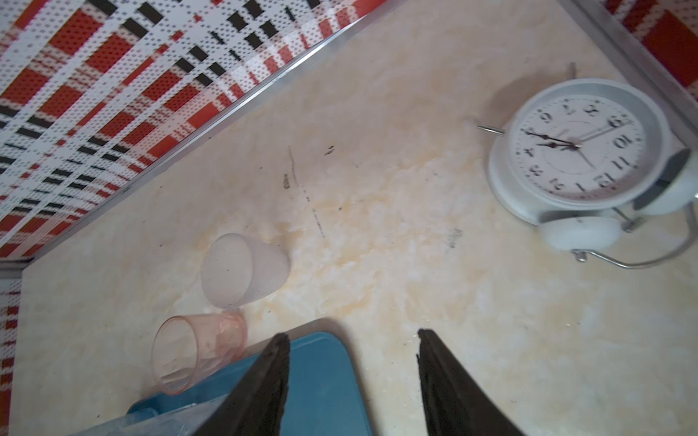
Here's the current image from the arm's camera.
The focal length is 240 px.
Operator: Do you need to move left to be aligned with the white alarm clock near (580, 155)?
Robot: No.
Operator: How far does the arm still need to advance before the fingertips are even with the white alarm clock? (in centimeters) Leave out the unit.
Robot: 13.6
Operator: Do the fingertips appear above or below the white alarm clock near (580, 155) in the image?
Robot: Below.
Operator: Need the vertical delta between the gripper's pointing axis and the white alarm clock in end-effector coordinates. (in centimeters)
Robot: 4.0 up
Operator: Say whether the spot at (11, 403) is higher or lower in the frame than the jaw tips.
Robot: Lower.
